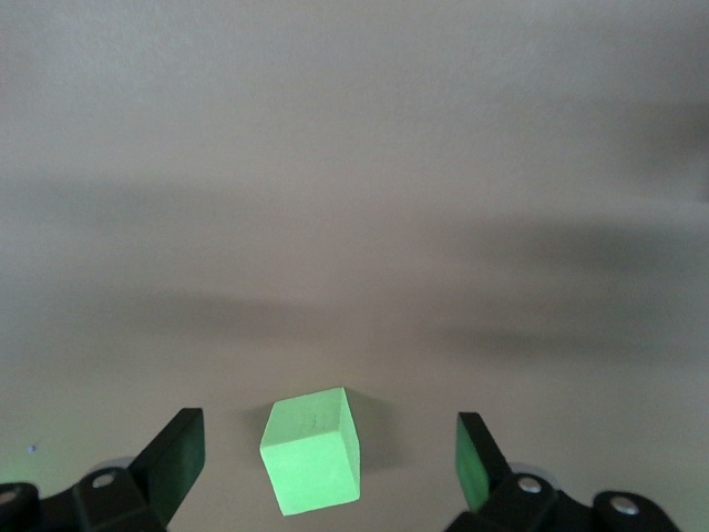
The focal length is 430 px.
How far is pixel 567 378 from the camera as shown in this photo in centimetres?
34.6

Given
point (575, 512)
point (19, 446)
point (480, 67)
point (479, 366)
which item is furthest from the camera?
point (19, 446)

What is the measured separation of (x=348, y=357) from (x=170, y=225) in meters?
0.167

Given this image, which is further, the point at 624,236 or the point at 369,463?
the point at 369,463

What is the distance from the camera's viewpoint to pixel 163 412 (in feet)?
1.187

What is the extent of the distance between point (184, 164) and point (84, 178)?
0.241 feet

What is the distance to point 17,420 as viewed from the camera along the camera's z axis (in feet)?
1.202

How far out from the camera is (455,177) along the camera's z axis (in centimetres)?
29.8

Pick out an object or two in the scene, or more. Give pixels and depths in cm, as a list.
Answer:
- green block (312, 450): 29.8 cm

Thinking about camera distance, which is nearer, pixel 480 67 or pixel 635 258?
pixel 480 67

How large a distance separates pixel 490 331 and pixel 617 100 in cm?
18.2

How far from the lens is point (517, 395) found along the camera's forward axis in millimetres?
351

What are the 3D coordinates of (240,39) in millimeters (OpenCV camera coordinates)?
(-75, -148, 273)

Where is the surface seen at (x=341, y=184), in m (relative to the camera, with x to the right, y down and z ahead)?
(-0.011, -0.060, 0.300)

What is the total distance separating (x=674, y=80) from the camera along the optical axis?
27.7cm

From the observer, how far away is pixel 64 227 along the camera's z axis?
0.313 meters

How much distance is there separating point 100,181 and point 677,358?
0.459m

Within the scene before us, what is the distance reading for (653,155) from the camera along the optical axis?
0.292m
